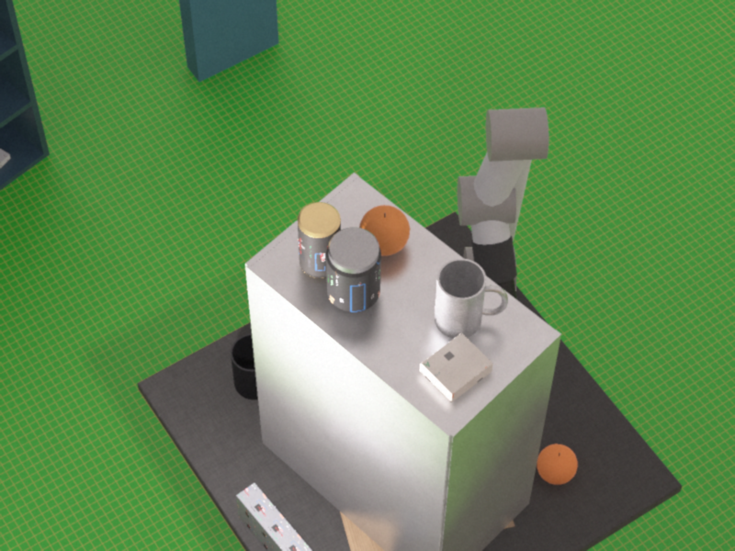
- Could you check which is nearer to the camera, the spot at pixel (88,432) or the box @ (456,367)?
- I'd say the box @ (456,367).
- Distance of the box @ (456,367) relative to the can @ (316,236)? A rough figure will do.
- Roughly 0.3 m in a straight line.
- Of the two, the spot at pixel (238,494) and the can @ (316,236), which is closest to the camera?
- The can @ (316,236) is closer.
- camera to the mug @ (463,297) distance pls
A rough figure will do.
- About 2.6 m.
